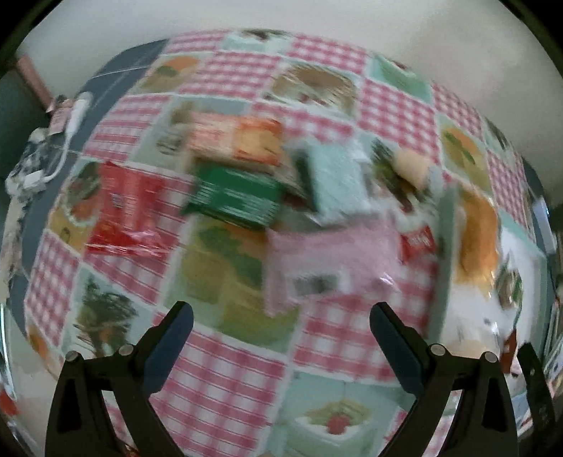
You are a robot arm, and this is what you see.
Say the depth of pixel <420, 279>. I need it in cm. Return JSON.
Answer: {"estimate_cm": 17.4}
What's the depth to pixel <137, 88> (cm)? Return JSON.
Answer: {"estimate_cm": 26.0}
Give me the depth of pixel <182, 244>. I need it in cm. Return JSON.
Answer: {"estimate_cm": 18.0}
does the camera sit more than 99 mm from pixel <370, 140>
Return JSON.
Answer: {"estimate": true}
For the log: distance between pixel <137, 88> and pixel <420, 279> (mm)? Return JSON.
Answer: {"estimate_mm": 488}
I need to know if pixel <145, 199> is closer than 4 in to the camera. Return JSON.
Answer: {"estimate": false}
